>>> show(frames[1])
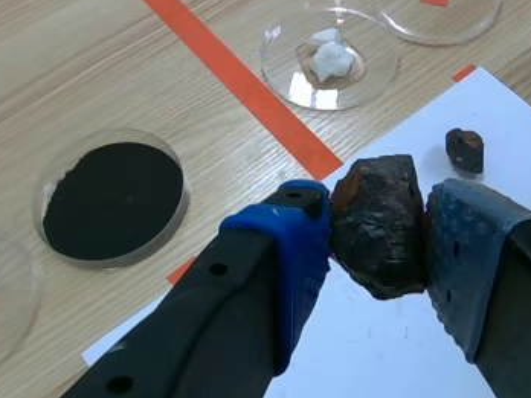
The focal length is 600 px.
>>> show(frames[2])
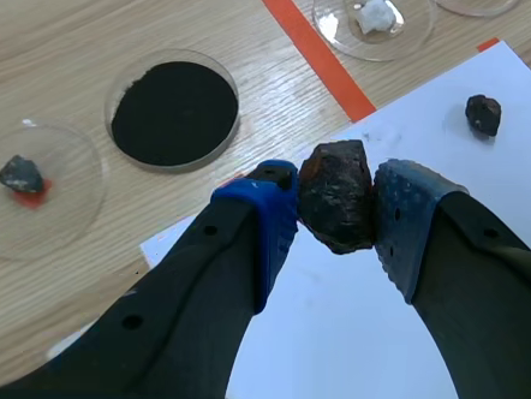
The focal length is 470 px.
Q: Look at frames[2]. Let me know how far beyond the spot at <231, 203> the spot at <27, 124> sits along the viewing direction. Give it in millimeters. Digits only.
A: 208
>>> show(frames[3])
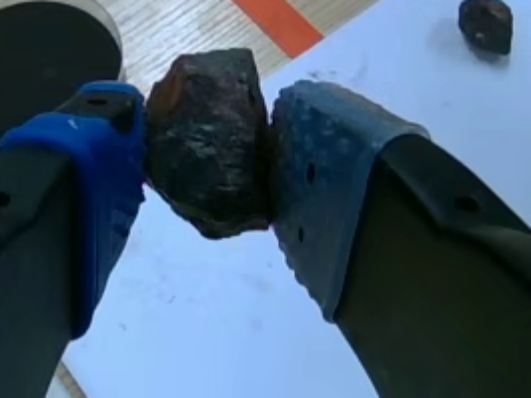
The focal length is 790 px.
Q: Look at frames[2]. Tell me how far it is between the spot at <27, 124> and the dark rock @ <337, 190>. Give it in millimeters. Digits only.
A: 262
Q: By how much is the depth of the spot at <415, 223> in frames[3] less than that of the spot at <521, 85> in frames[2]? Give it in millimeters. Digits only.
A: 221
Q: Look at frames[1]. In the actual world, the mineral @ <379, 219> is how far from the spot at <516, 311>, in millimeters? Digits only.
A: 42
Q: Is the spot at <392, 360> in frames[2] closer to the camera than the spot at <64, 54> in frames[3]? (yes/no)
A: Yes.
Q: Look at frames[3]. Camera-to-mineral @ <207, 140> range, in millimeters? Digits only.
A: 139
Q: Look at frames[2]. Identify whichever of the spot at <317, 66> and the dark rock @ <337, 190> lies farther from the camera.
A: spot at <317, 66>
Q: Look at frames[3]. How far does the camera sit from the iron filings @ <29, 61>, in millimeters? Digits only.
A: 352
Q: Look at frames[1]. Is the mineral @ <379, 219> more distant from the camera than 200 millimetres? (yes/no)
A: No.
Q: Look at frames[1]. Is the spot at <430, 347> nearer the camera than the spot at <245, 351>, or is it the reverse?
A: spot at <245, 351>
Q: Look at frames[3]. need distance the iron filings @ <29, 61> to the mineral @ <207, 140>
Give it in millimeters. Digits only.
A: 240
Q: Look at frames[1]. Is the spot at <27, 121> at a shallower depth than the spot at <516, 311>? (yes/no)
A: No.
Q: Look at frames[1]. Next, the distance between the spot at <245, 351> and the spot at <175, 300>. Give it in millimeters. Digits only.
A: 17
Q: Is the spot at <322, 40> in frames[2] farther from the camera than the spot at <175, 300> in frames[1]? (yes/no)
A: Yes.
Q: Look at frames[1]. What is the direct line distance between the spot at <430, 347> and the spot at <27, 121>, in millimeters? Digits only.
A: 289
